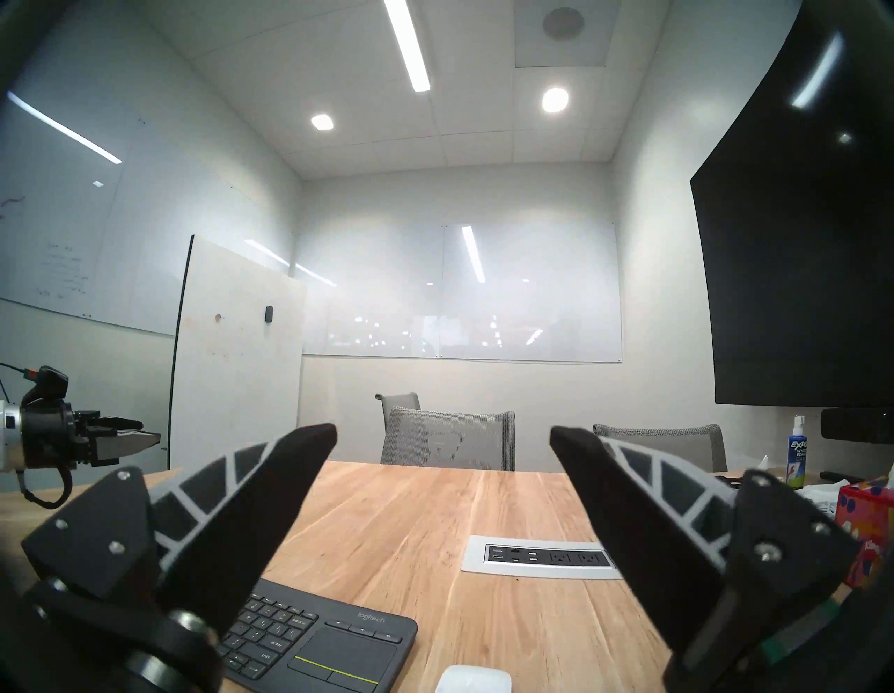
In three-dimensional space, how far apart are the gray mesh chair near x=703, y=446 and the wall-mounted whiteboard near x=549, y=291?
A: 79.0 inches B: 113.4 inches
A
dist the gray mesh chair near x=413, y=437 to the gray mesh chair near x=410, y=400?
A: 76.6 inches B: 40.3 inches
B
